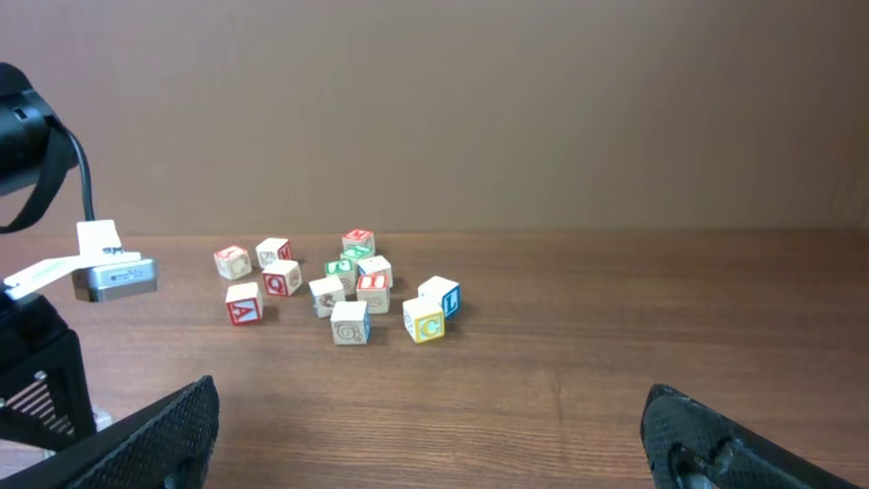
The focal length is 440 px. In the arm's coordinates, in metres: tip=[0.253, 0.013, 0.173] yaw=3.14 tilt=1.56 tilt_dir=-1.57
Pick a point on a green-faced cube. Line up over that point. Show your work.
Green-faced cube: pixel (340, 269)
Going straight down, the gripper lands: below the picture
Gap right in the picture ≈ -0.109 m
Gap up in the picture ≈ 0.354 m
Picture right, in the arm's axes = (cos(yaw), sin(yaw)) = (cos(3.14), sin(3.14)) = (-1.000, 0.002)
Picture up, in the arm's axes = (-sin(yaw), cos(yaw)) = (-0.002, -1.000)
Move = gap right × picture right + gap up × picture up = -0.109 × (-1.000, 0.002) + 0.354 × (-0.002, -1.000) = (0.108, -0.354) m
New position = tip + move = (0.253, 0.013) + (0.108, -0.354) = (0.361, -0.341) m
Distance to move = √(0.108² + (-0.354)²) = 0.370 m
Already lined up (within 0.02 m)? 0.370 ≥ 0.02, so no
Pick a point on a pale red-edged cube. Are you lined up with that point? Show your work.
Pale red-edged cube: pixel (246, 304)
Going straight down, the gripper lands: below the picture
Gap right in the picture ≈ -0.194 m
Gap up in the picture ≈ 0.301 m
Picture right, in the arm's axes = (cos(yaw), sin(yaw)) = (cos(3.14), sin(3.14)) = (-1.000, 0.002)
Picture up, in the arm's axes = (-sin(yaw), cos(yaw)) = (-0.002, -1.000)
Move = gap right × picture right + gap up × picture up = -0.194 × (-1.000, 0.002) + 0.301 × (-0.002, -1.000) = (0.193, -0.301) m
New position = tip + move = (0.253, 0.013) + (0.193, -0.301) = (0.446, -0.288) m
Distance to move = √(0.193² + (-0.301)²) = 0.358 m
Lined up (within 0.02 m)? 0.358 ≥ 0.02, so no
